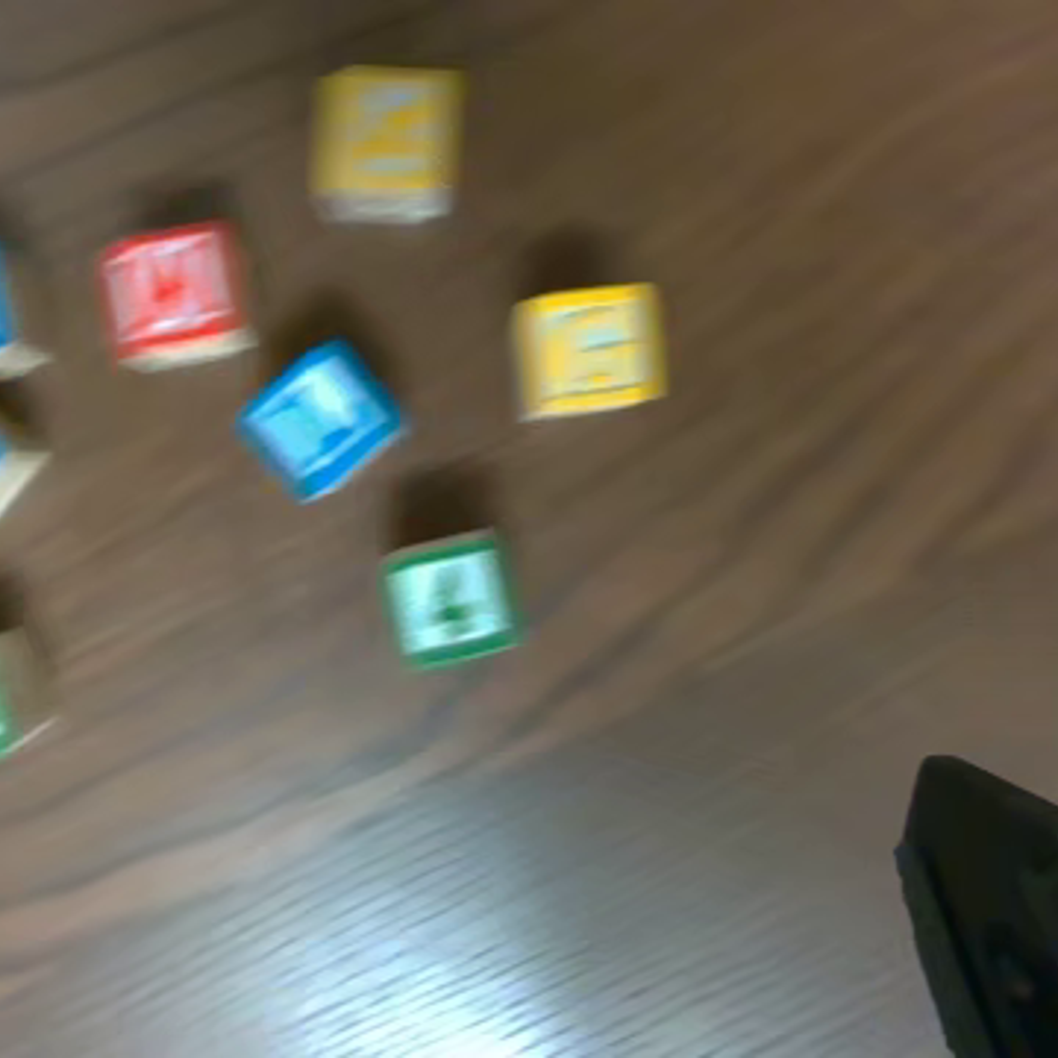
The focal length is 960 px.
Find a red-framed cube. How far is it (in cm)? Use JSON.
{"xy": [168, 268], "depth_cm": 25.3}
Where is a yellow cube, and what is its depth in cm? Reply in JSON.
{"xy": [592, 365], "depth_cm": 25.2}
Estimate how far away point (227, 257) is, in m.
0.253
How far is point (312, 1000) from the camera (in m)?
0.290
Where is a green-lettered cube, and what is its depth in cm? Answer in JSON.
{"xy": [448, 586], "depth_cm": 25.4}
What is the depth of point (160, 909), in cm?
29.1
